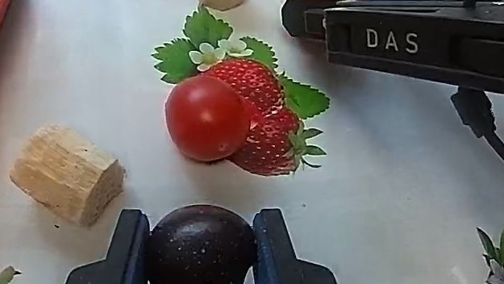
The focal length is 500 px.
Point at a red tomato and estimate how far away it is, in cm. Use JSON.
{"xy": [208, 118], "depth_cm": 18.1}
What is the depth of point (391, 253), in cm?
18.4
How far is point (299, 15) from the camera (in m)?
0.22
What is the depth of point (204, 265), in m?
0.11
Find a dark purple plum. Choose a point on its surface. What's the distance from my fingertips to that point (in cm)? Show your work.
Where the fingertips would meet: pixel (197, 225), depth ≈ 13.1 cm
Dark purple plum: pixel (202, 271), depth ≈ 10.7 cm
Ahead = object depth − fingertip depth = 10.7 − 13.1 = -2.4 cm
Right of the fingertips ≈ 0.1 cm
Down from the fingertips ≈ 0.4 cm
Distance = √(ahead² + right² + down²) = √((-2.4)² + 0.1² + 0.4²) = 2.4 cm
